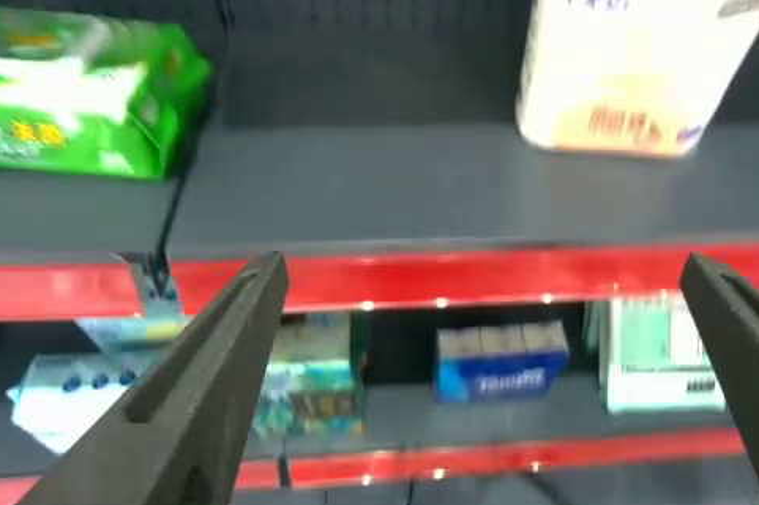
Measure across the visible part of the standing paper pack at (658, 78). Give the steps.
Physical size ≈ 15.2 cm
Edge pixels: (521, 78), (732, 78)
Apparent size = 732 - 521 = 211 px
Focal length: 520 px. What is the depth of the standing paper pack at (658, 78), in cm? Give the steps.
Depth = focal length × physical size / apparent size = 520 × 15.2 / 211 = 37.5 cm
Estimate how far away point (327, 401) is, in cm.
60.7
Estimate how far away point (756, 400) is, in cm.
9.4
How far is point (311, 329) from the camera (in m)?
0.554
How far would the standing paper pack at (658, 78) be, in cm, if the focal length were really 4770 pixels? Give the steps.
Depth = focal length × physical size / apparent size = 4770 × 15.2 / 211 = 343.6 cm
